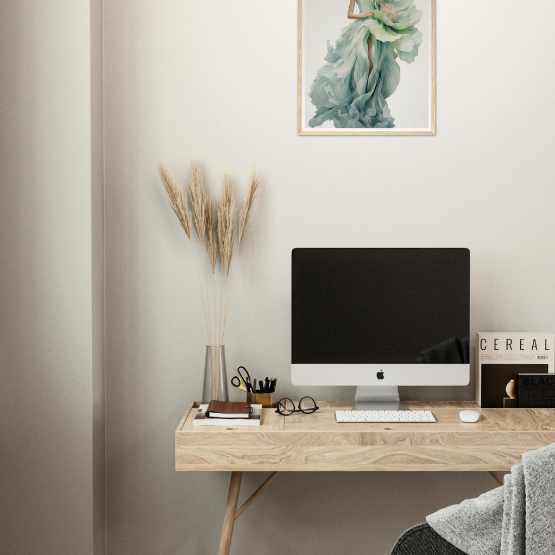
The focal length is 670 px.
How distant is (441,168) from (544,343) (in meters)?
0.65

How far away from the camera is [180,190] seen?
7.13ft

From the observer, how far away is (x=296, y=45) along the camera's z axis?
2181 mm

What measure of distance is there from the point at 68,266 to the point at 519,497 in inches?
55.8

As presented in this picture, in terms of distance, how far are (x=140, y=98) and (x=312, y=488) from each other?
1415 mm

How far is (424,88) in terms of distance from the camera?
7.14 ft

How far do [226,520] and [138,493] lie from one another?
0.43 meters

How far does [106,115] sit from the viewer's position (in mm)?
2207

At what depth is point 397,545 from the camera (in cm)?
159

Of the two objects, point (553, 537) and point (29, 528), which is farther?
point (29, 528)

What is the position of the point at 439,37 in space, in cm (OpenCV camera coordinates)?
(53, -79, 217)

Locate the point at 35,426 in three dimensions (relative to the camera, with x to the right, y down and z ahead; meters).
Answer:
(-0.74, 0.46, 2.09)

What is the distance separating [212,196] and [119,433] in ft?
2.77

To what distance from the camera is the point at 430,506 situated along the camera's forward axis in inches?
89.3

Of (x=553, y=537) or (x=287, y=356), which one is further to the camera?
(x=287, y=356)

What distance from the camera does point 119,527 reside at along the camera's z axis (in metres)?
2.28

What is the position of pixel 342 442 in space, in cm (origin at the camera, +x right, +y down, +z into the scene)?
(18, 46, 187)

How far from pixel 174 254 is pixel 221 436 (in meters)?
0.66

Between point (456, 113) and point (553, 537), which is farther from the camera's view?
point (456, 113)

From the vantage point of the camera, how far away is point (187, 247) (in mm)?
2231

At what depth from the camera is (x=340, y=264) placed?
204cm
